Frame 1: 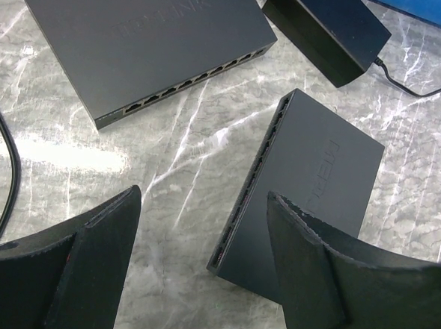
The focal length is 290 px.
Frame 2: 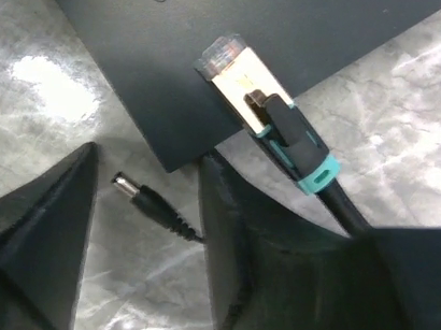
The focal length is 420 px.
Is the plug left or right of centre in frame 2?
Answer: left
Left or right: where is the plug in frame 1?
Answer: right
